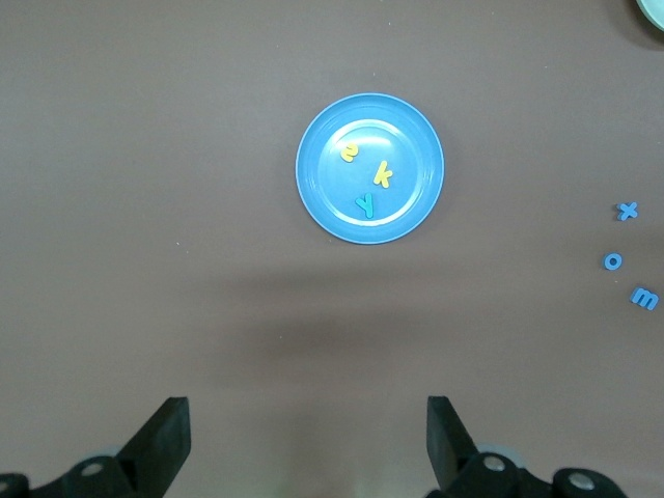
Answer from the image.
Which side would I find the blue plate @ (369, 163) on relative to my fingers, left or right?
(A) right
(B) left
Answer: A
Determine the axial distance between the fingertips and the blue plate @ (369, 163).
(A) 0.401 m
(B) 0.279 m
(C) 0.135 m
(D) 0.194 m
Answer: A
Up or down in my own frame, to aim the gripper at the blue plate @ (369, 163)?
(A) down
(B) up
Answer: B
